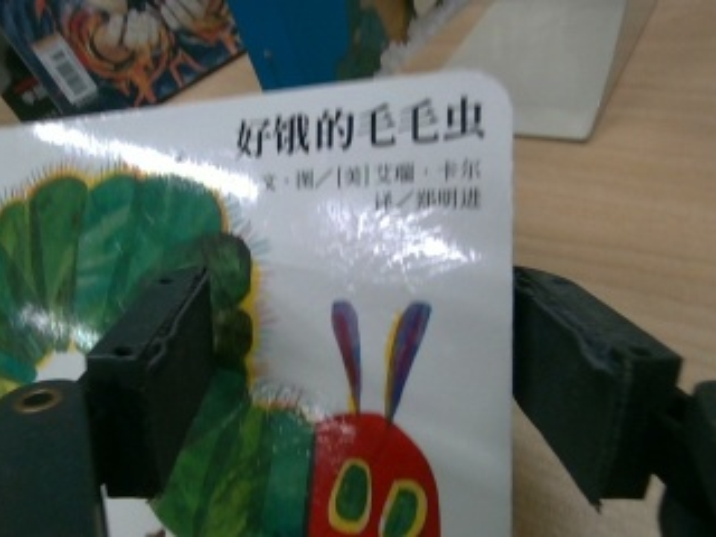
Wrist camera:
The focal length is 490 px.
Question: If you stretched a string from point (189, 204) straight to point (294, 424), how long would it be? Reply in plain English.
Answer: The actual distance between point (189, 204) and point (294, 424) is close to 5.6cm.

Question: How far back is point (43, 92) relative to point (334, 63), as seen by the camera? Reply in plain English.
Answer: The difference in camera distance, point (43, 92) minus point (334, 63), is 8.3cm.

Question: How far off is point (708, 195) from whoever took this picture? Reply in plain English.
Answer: Looking through the camera, point (708, 195) is about 17.1cm away.

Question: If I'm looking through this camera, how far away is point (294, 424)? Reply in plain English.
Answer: The depth of point (294, 424) is 9.9cm.

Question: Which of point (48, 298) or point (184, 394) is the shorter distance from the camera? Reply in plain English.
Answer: From the camera's viewpoint, the closer of point (48, 298) and point (184, 394) is point (184, 394).

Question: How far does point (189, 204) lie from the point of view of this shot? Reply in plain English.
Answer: The image puts point (189, 204) at a depth of 11.3cm.

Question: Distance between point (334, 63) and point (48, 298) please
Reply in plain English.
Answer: As the crow flies, point (334, 63) to point (48, 298) is 17.2cm.

